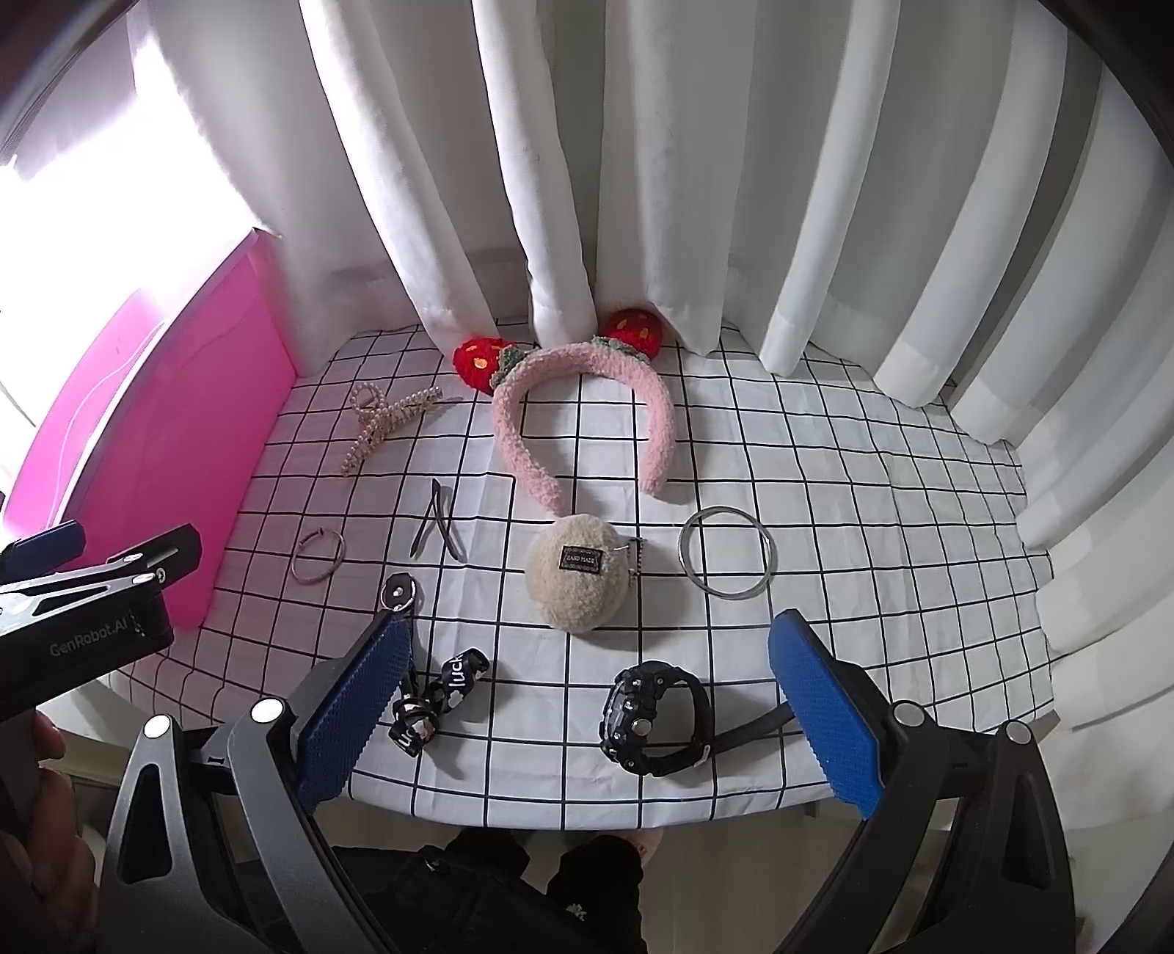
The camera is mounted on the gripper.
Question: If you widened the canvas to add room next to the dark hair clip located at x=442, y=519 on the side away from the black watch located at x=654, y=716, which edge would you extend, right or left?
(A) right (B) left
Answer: (B) left

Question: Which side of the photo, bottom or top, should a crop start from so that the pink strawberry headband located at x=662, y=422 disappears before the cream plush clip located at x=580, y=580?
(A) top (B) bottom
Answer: (A) top

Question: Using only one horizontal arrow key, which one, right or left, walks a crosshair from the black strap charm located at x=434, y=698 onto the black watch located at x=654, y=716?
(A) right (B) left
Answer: (A) right

